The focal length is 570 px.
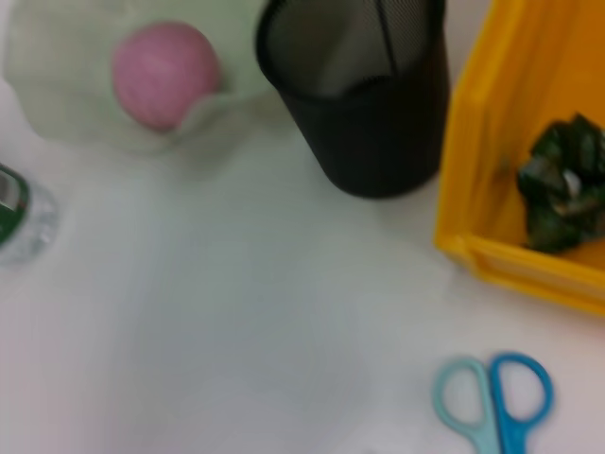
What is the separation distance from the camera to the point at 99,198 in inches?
14.83

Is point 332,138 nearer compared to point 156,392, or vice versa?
point 332,138

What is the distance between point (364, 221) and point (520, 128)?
92 millimetres

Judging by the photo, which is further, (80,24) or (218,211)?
(80,24)

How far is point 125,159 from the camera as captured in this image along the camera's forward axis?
383 millimetres

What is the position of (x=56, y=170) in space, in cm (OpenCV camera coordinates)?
(-17.4, -4.0, 39.7)

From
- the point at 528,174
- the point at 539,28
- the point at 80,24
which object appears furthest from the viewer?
the point at 80,24

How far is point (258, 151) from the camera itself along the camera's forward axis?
35.5 centimetres

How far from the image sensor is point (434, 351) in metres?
0.279

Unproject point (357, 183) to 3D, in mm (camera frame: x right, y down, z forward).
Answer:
(26, -24, 305)

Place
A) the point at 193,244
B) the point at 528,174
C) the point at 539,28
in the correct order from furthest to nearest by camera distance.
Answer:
1. the point at 193,244
2. the point at 528,174
3. the point at 539,28

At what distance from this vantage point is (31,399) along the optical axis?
33.4cm

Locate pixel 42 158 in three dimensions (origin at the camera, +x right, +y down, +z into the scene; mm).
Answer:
(-187, -49, 406)

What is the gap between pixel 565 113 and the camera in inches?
11.95

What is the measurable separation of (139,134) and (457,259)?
0.722 ft

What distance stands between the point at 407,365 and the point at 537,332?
62 millimetres

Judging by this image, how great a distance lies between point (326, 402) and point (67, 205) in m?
0.219

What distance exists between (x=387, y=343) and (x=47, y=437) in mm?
196

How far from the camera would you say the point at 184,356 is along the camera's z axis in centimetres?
31.6

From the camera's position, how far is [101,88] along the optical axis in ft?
1.309

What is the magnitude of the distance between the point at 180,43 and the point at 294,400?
21.2 cm

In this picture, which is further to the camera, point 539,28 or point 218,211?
point 218,211

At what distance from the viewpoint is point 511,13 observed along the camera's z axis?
0.203 metres
